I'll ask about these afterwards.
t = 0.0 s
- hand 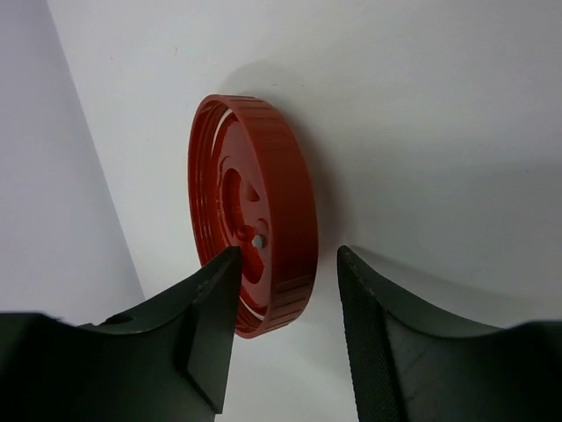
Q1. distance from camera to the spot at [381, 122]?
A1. 12.5 centimetres

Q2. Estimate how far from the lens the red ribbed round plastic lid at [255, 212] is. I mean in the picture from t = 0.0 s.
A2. 16.3 centimetres

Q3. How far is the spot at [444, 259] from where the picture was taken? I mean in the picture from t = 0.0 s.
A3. 12.3 centimetres

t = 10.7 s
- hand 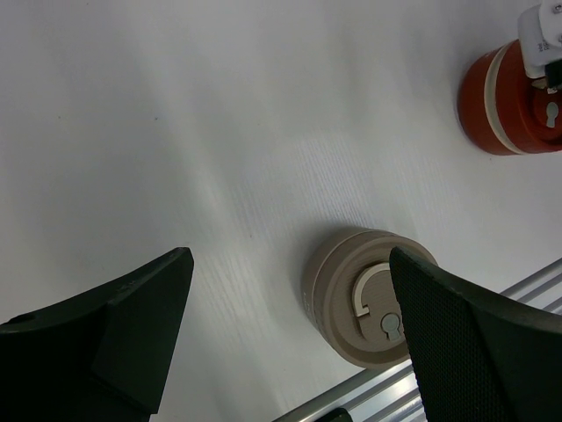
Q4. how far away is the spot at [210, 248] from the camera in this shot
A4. 30.2 centimetres

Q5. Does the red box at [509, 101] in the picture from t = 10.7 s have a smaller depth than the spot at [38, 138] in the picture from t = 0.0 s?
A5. yes

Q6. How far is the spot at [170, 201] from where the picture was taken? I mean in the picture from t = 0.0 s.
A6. 29.6 centimetres

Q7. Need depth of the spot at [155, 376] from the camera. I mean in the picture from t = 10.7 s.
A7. 11.1 centimetres

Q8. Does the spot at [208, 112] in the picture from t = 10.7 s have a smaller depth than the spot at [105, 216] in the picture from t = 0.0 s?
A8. yes

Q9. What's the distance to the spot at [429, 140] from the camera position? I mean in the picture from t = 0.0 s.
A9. 11.4 centimetres

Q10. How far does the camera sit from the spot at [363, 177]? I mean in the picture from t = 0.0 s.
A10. 13.8 centimetres

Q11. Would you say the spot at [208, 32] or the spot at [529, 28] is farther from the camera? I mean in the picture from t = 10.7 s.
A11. the spot at [208, 32]

